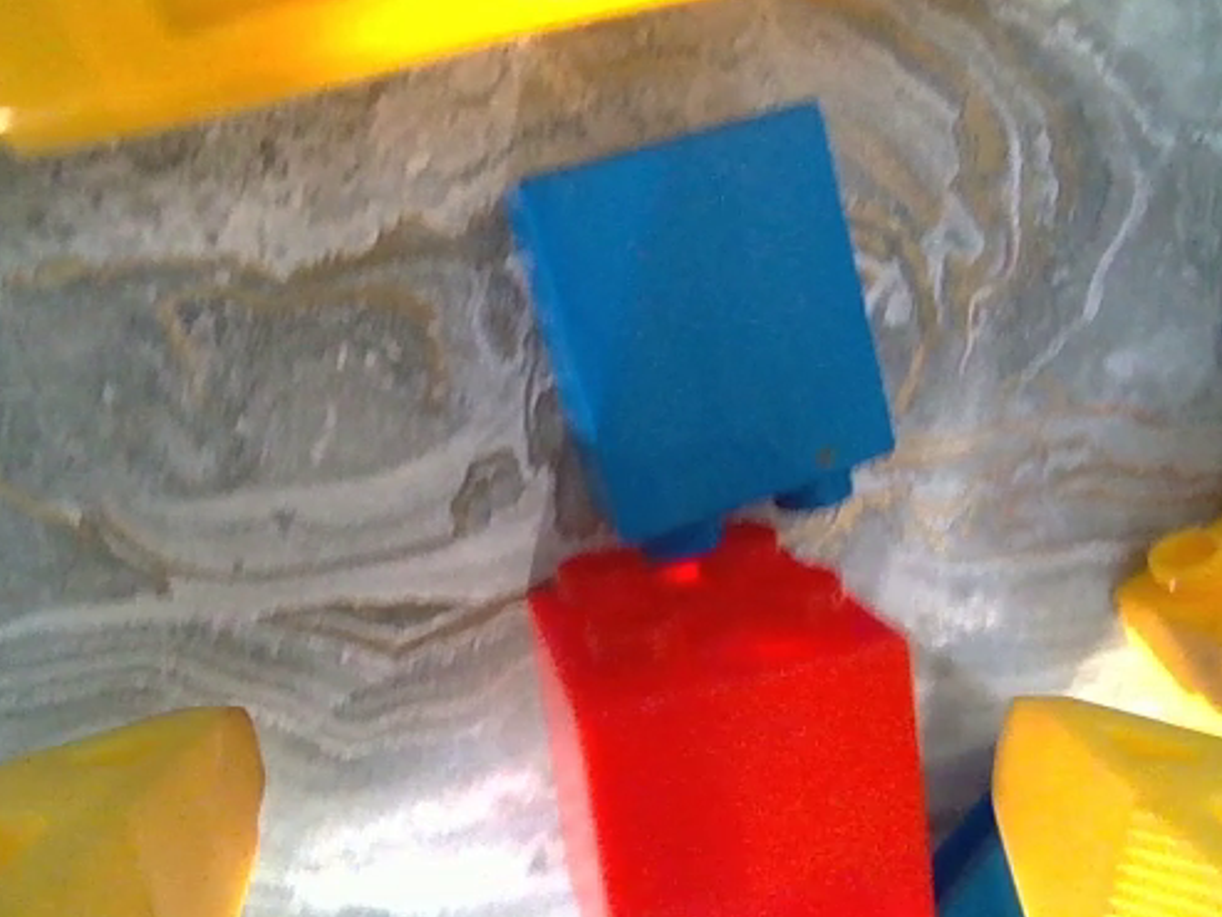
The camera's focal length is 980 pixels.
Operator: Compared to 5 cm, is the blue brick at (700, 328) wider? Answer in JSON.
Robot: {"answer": false}
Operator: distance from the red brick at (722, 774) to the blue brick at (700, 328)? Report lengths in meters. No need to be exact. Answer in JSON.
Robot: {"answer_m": 0.04}
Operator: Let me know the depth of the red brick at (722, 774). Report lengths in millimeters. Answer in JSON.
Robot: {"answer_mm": 90}
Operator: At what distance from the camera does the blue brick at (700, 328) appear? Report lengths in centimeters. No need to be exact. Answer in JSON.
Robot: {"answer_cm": 10}
